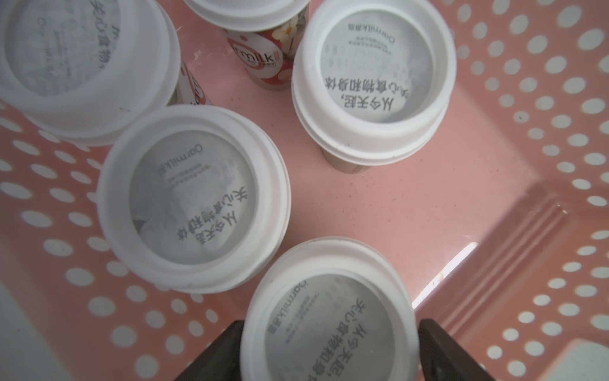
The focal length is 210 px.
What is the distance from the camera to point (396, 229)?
0.160 metres

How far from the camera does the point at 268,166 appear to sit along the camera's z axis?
0.088 metres

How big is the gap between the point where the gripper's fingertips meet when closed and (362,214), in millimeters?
83

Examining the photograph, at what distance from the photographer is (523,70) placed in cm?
14.1

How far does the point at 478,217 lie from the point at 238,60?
0.713 ft

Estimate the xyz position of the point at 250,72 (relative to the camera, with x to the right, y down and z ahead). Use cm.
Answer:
(-5.1, -8.8, 15.2)

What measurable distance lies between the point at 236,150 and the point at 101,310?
8.2cm

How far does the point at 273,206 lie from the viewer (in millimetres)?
87

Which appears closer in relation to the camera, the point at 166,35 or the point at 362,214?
the point at 166,35

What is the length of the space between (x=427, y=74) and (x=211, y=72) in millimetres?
155

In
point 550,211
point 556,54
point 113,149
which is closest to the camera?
point 113,149

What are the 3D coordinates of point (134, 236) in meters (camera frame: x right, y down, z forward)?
(-0.073, 0.012, 0.083)

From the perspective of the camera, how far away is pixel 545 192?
16.5cm

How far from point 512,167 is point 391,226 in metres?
0.106

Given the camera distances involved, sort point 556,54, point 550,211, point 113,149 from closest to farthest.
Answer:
1. point 113,149
2. point 556,54
3. point 550,211

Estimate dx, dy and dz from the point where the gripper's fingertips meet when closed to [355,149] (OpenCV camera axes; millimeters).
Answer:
(15, -74, 2)

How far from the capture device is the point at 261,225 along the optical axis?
0.279 feet

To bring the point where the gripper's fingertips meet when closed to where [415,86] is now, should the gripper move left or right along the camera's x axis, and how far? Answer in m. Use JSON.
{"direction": "right", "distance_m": 0.042}

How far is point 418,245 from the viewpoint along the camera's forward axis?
159 millimetres

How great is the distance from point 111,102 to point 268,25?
2.99 inches

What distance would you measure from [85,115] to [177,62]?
0.042 meters

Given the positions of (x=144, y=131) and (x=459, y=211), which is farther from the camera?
(x=459, y=211)

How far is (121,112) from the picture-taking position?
90 millimetres

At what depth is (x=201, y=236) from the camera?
8.5 centimetres

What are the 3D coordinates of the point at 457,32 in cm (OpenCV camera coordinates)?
(10.0, -11.9, 15.8)

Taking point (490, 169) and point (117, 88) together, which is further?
point (490, 169)

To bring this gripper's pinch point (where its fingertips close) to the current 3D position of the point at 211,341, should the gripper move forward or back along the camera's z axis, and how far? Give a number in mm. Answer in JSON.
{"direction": "forward", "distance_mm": 25}
